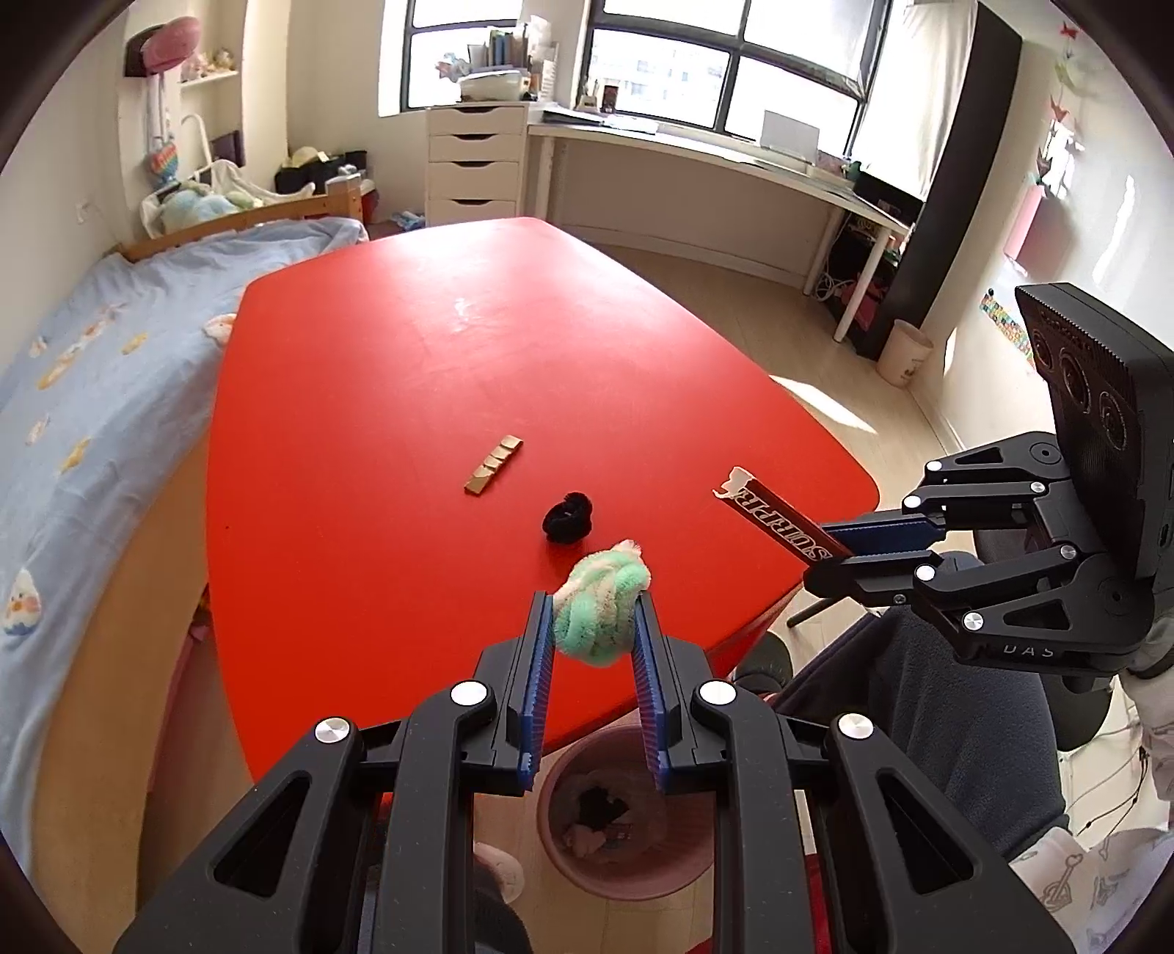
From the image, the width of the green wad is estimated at 20 mm.
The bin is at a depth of 531 mm.
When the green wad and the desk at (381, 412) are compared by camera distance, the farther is the desk.
